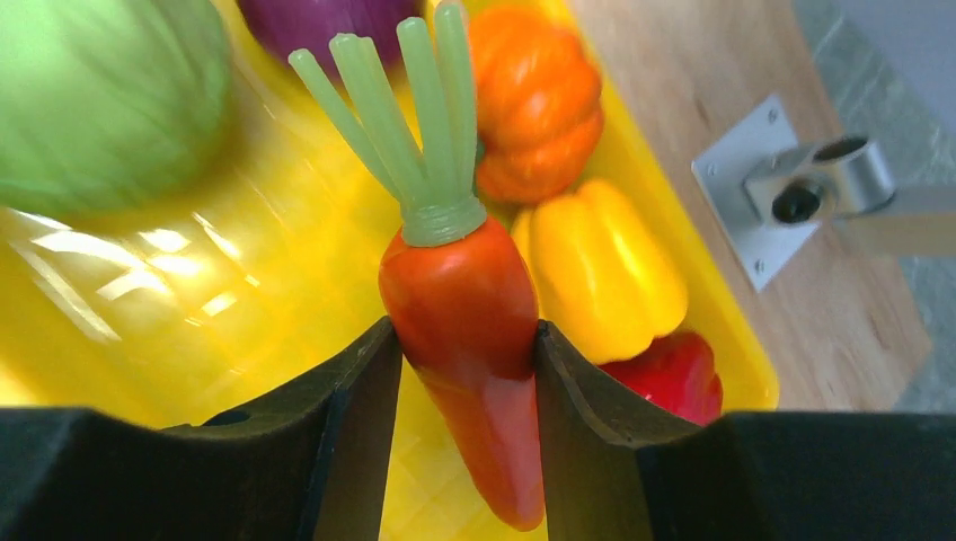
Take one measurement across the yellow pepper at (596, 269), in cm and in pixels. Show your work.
Physical span ~ 7.8 cm
Endpoints: (556, 198), (642, 352)
Apparent span = sqrt((642 - 556)**2 + (352 - 198)**2) = 176 px
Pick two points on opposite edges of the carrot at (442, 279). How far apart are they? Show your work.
Physical span ~ 3.7 cm
Endpoints: (382, 298), (520, 256)
Apparent span = sqrt((520 - 382)**2 + (298 - 256)**2) = 144 px
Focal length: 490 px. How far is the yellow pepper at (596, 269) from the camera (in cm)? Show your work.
Depth = focal length * physical span / apparent span = 490 * 7.8 / 176 = 21.7 cm
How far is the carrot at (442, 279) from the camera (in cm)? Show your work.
Depth = focal length * physical span / apparent span = 490 * 3.7 / 144 = 12.6 cm
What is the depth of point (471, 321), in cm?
12.2
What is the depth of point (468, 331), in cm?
12.3
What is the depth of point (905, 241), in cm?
26.9
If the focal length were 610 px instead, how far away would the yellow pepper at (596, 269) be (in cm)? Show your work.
Depth = focal length * physical span / apparent span = 610 * 7.8 / 176 = 27.0 cm
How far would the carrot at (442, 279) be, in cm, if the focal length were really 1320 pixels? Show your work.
Depth = focal length * physical span / apparent span = 1320 * 3.7 / 144 = 33.9 cm
